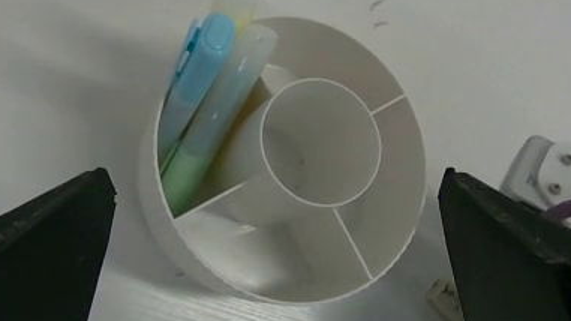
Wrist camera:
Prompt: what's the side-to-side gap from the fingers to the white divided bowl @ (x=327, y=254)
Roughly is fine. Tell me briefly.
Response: Just about 22 mm right.

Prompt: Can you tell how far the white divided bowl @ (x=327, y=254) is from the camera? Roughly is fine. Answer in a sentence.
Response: It's about 318 mm away.

